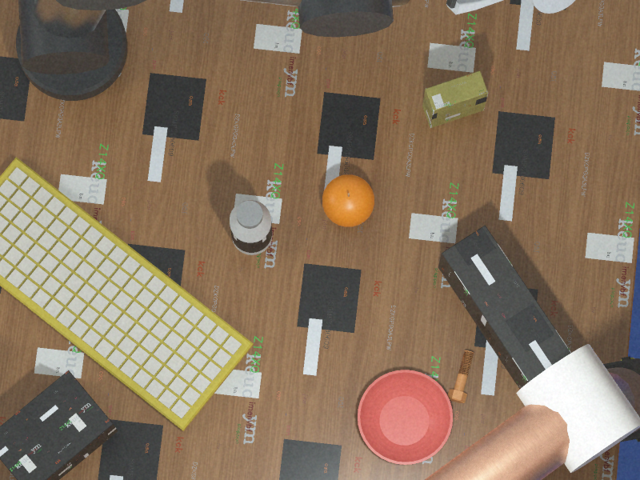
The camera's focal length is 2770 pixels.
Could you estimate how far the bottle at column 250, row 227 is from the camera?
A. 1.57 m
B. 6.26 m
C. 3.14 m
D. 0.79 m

C

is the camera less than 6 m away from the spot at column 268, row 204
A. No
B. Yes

B

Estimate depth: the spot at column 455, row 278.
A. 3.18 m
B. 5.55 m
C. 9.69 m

A

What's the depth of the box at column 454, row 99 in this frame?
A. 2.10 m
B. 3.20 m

B

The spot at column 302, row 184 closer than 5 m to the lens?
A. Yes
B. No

A

